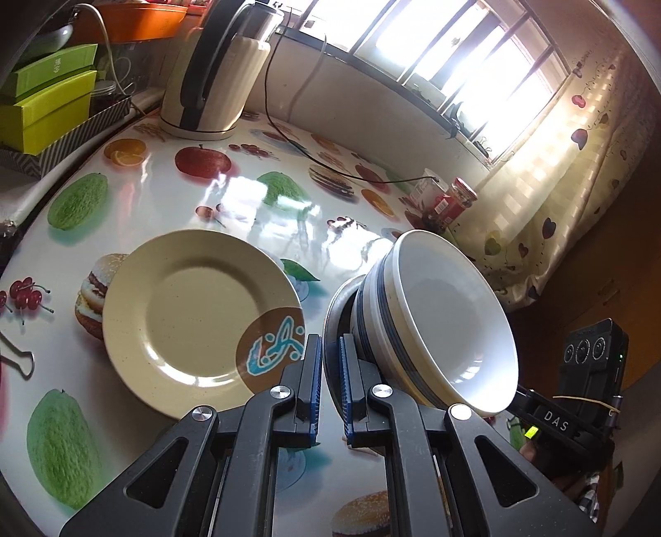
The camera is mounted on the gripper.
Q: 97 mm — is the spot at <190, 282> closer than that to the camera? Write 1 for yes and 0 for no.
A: 0
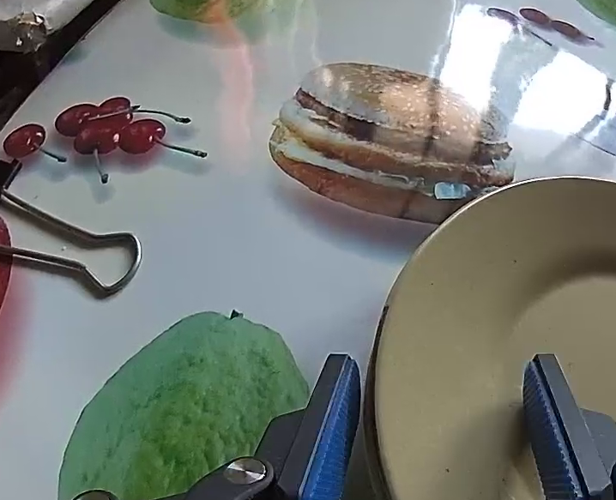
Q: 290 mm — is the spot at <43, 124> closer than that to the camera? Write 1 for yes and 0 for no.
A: 1
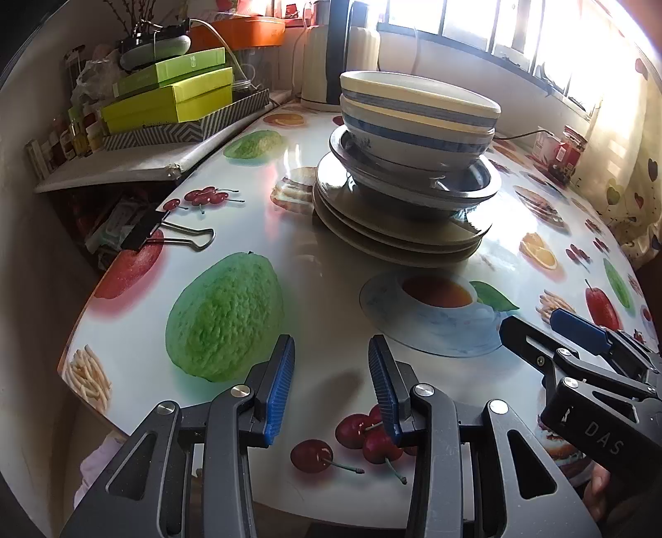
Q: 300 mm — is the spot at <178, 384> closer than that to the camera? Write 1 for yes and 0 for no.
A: 1
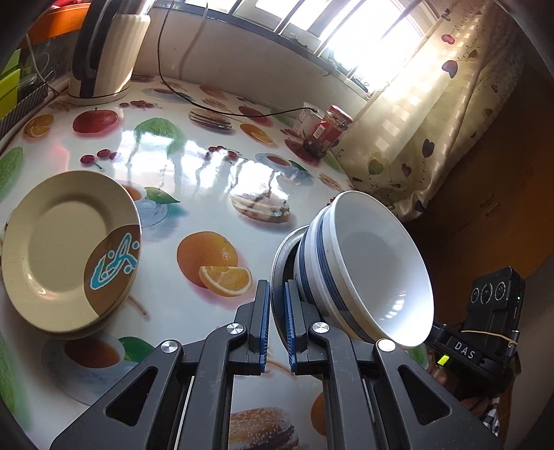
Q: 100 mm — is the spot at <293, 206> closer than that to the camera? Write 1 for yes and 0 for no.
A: 0
